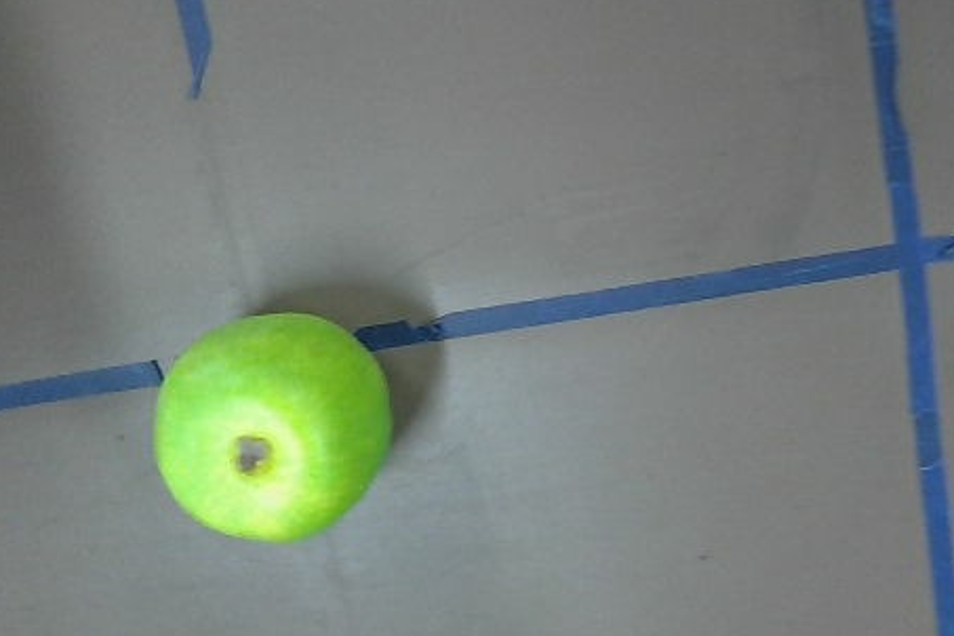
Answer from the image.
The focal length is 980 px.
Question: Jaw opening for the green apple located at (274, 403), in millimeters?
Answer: 76 mm

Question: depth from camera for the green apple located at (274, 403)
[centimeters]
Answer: 31.9 cm

